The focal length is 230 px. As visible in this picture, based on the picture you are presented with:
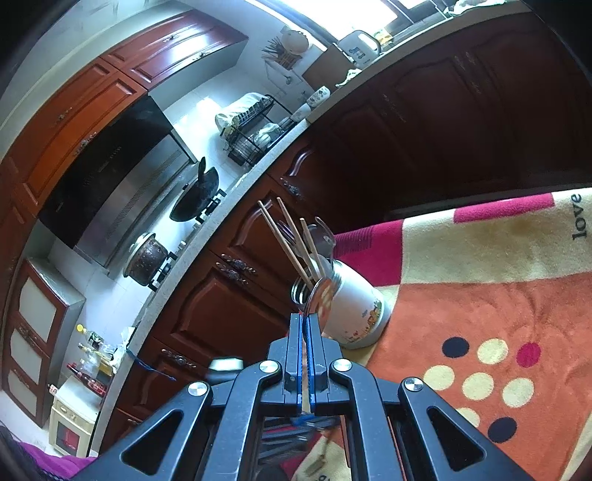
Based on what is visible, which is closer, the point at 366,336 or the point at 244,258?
the point at 366,336

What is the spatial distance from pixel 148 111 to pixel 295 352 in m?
1.37

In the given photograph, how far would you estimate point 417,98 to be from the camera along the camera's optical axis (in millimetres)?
600

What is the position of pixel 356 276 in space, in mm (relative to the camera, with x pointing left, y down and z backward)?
(-79, 19, -304)

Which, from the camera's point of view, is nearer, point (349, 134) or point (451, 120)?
point (451, 120)

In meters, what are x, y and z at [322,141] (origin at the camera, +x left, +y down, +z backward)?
(-0.122, -0.615, -1.036)

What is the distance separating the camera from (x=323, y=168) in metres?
1.05

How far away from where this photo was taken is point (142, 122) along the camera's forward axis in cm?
82.4

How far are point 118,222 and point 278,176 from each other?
909 mm

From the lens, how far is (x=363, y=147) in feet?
3.16

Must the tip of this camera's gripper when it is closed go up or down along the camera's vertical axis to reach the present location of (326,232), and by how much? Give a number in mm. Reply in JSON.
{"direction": "up", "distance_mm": 75}

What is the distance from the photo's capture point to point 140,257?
2.582 feet

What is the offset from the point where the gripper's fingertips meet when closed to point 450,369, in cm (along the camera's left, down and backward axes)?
(-17.6, 8.6, -7.1)

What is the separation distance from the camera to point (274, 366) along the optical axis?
78 millimetres

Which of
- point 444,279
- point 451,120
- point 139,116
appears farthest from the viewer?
point 139,116

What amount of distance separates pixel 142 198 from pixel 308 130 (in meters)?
0.96

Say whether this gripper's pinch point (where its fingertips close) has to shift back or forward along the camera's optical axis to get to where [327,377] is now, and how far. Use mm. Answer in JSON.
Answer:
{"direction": "back", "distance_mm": 53}

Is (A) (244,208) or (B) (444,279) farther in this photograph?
(A) (244,208)

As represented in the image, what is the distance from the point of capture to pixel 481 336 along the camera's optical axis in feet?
0.63

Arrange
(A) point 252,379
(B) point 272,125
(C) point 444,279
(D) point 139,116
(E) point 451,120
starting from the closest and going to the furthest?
(A) point 252,379
(C) point 444,279
(E) point 451,120
(D) point 139,116
(B) point 272,125

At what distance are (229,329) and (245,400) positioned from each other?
82.9cm

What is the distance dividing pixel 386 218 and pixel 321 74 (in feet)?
3.49

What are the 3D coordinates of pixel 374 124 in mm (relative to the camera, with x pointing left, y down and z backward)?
(-331, -596, -817)

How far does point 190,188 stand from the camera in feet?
2.83

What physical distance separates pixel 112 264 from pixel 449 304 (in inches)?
56.68

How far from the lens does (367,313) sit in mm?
296

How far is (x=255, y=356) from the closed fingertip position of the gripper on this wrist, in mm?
842
